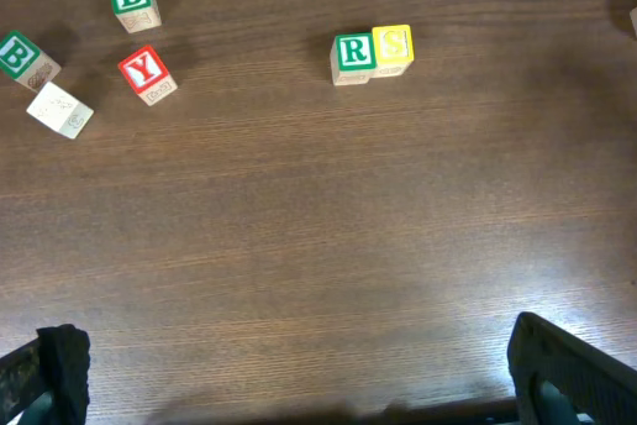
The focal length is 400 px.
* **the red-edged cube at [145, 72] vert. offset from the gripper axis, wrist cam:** 2.7 cm up
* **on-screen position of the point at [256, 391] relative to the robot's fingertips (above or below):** below
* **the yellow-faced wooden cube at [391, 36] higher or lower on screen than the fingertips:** higher
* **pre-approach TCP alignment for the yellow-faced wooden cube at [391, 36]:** 8.3 cm to the right / 5.2 cm up
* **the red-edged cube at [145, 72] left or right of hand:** left
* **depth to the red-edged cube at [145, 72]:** 31.0 cm
